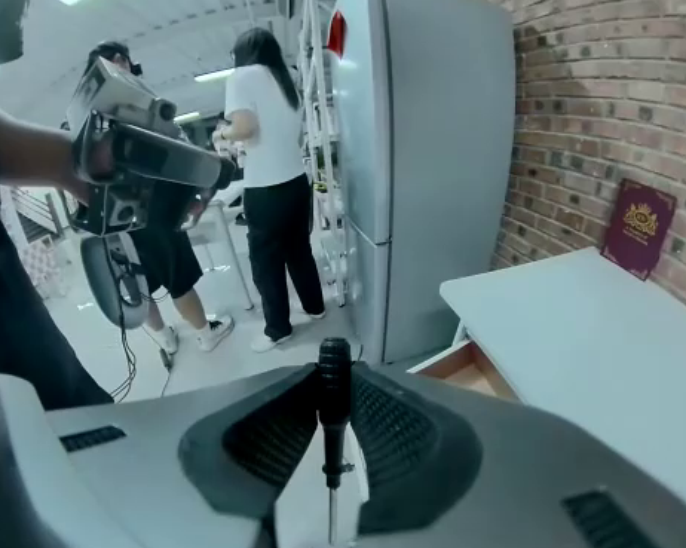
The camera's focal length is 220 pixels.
Prompt: Need to know the nearer one: the spot at pixel (x=251, y=247) or the screwdriver @ (x=334, y=423).
Response: screwdriver @ (x=334, y=423)

Prompt: Need to know the nearer one: the spot at pixel (x=416, y=354) or the spot at pixel (x=510, y=290).
Response: spot at pixel (x=510, y=290)

Prompt: Need to know the nearer one: the spot at pixel (x=541, y=235) or the spot at pixel (x=385, y=64).
Response: spot at pixel (x=385, y=64)

Prompt: Need to know the nearer one: the spot at pixel (x=330, y=205) or the spot at pixel (x=198, y=198).
Response: spot at pixel (x=198, y=198)

Prompt: How far would I have to move to get from the spot at pixel (x=385, y=64) to the screwdriver @ (x=334, y=423) in a straight line? (Unit: metres) No need to be exact. Number only.
Response: 0.71

Prompt: distance from the spot at pixel (x=330, y=205) to the spot at pixel (x=251, y=247)? (Unit: metres) No need to be exact. Number only.
Response: 0.46

